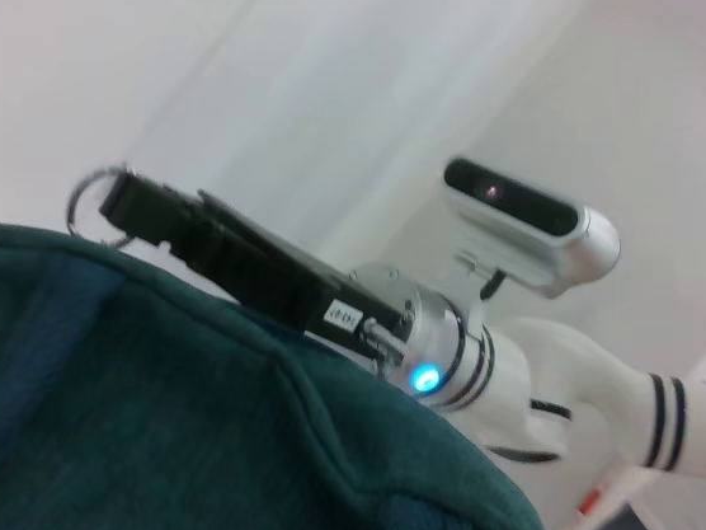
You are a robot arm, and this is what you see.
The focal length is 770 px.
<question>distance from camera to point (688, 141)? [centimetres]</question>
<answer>168.3 cm or so.</answer>
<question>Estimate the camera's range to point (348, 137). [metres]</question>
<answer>I'd estimate 1.087 m.</answer>
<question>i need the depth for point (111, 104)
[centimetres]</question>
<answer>The depth is 61.6 cm.</answer>
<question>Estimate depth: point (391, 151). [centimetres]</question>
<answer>Estimated at 129.5 cm.</answer>
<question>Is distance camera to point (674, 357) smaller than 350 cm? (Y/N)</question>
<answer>Y</answer>
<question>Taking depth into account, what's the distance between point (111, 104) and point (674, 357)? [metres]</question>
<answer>Around 1.505 m, point to point.</answer>
